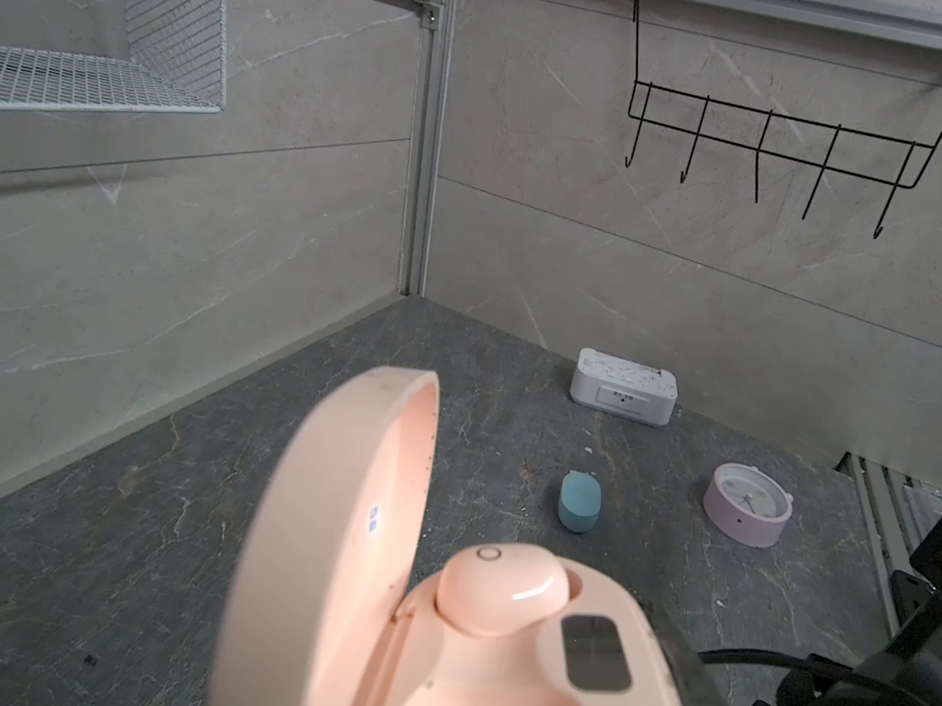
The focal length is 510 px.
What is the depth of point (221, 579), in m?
0.386
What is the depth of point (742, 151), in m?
0.667
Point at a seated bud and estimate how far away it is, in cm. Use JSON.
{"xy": [500, 589], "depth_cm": 7.8}
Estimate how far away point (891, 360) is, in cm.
68.3
